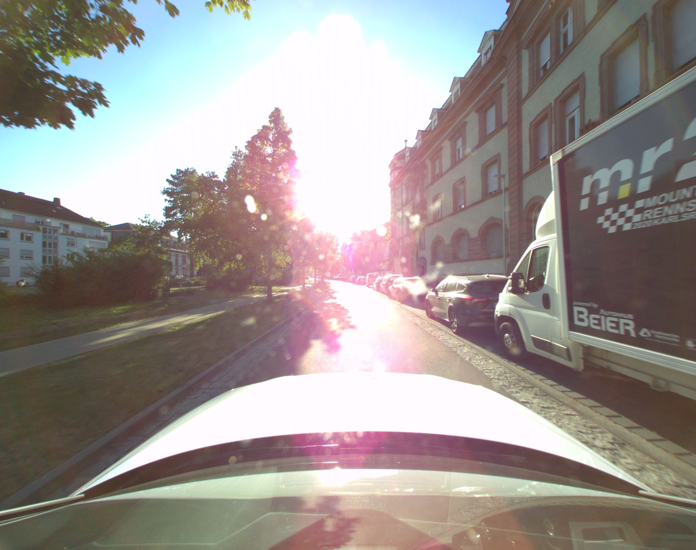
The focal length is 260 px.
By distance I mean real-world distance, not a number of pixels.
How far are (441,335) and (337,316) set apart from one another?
13.6 feet

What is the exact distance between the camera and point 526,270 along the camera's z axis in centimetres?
415

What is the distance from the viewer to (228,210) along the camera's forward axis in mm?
11109

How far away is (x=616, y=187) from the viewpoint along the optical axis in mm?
2523

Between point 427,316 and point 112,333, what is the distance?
30.6 ft

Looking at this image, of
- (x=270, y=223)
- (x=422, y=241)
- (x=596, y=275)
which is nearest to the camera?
(x=596, y=275)

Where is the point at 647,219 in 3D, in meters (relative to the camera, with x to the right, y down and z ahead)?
(2.57, -0.47, 2.27)

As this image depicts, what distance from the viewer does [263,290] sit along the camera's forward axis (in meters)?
23.8

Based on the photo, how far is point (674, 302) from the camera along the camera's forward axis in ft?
6.91

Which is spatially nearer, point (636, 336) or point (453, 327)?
point (636, 336)

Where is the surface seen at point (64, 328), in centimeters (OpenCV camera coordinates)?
(-773, 146, 699)

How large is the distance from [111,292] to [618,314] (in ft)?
53.1

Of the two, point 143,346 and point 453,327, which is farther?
point 453,327

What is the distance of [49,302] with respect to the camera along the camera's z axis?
9115 millimetres

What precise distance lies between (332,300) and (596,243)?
14.8 metres

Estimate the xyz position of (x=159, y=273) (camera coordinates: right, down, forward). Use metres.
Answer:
(-9.25, 0.01, 12.47)

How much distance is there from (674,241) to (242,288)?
2363cm

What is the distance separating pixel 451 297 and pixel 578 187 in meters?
4.41

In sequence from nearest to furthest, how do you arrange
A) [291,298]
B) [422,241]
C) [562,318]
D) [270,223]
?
[562,318], [270,223], [291,298], [422,241]

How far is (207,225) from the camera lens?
26285 millimetres

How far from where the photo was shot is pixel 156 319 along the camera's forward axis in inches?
332

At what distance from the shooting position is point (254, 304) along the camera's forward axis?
1173 centimetres

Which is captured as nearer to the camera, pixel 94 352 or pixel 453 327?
pixel 94 352
